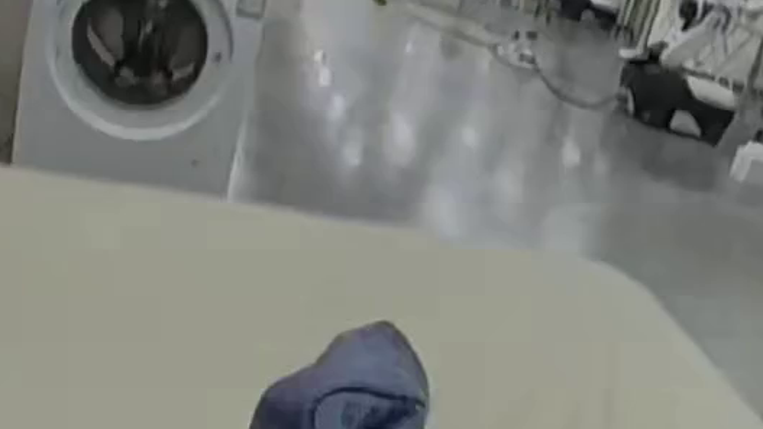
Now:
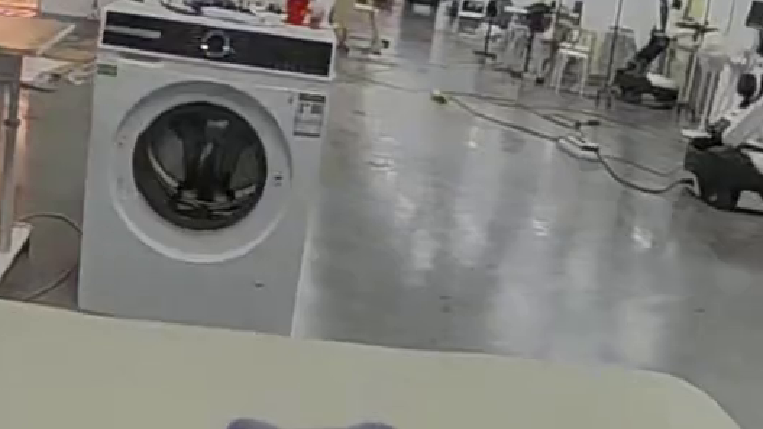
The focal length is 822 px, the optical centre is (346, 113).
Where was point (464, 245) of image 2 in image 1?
[394, 144]
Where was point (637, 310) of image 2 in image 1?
[565, 219]
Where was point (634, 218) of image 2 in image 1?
[566, 130]
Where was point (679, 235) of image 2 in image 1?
[610, 151]
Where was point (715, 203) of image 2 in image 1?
[648, 122]
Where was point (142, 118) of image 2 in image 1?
out of view
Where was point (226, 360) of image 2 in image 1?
[163, 217]
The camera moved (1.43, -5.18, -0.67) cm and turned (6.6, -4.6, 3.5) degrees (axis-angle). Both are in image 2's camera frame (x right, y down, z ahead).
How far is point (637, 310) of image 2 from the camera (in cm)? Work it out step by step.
Same point in image 1: (565, 219)
Lens distortion: too large to triangulate
Depth by eye ≈ 286.3 cm
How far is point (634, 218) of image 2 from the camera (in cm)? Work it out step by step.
Same point in image 1: (566, 130)
Lens distortion: too large to triangulate
Depth by eye ≈ 408.9 cm
